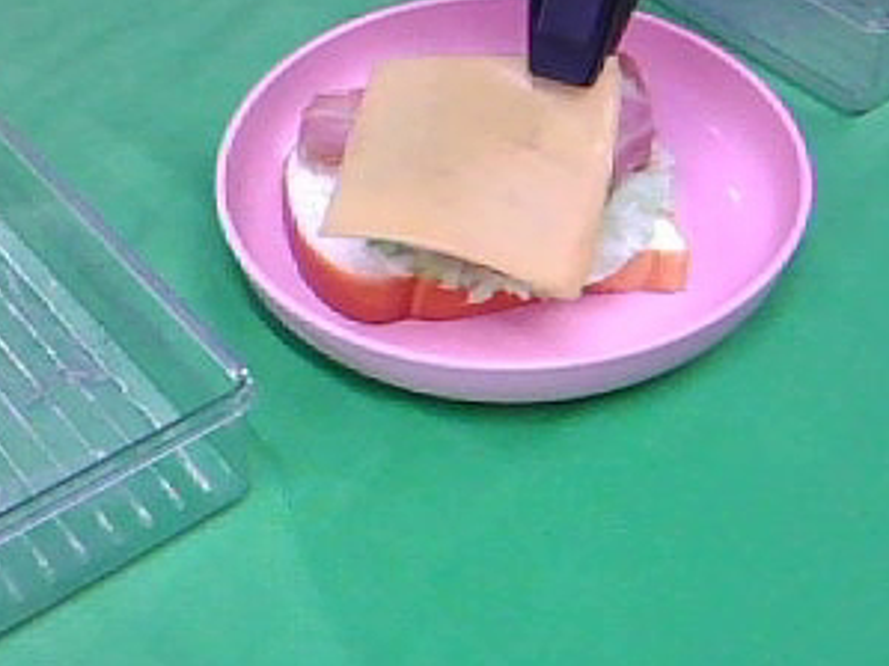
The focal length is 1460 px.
In the real world, how wide is the yellow cheese slice at pixel (474, 162) in millimeters? -> Looks like 93 mm.
For this image, determine the depth of the yellow cheese slice at pixel (474, 162). Measure in millimeters. -> Estimated at 492 mm.
